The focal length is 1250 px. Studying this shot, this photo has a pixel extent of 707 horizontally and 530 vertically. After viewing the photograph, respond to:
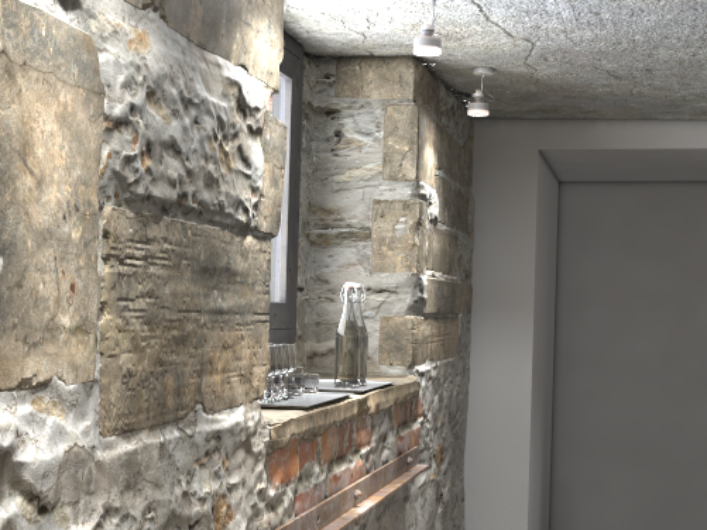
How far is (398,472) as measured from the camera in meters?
3.79

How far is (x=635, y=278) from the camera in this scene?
263 inches

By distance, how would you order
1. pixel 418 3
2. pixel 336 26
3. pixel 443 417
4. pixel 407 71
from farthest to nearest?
1. pixel 443 417
2. pixel 407 71
3. pixel 336 26
4. pixel 418 3

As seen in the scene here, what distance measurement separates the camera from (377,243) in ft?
13.9

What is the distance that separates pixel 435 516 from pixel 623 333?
2.45 meters

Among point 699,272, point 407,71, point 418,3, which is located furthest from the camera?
point 699,272

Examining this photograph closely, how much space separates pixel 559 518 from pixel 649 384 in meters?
0.88

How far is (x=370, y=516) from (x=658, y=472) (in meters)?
3.55

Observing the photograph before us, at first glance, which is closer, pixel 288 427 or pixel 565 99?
pixel 288 427

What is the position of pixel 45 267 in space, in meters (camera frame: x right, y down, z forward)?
(-0.39, 0.00, 1.63)

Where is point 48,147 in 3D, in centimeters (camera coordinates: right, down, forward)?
(-38, -15, 163)

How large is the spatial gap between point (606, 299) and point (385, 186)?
283cm

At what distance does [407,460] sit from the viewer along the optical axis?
12.9ft

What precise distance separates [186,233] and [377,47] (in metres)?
2.13

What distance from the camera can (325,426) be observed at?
2928mm

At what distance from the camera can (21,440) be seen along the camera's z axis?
157cm

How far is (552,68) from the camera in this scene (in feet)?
14.2

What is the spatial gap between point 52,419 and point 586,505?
17.8 feet

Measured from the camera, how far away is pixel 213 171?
7.15 ft

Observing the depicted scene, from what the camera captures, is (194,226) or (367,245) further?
(367,245)

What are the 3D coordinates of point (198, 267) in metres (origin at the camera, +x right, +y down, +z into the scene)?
(-0.26, 0.00, 2.16)

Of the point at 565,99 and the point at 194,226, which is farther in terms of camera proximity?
the point at 565,99

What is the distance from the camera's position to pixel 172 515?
2.04 m
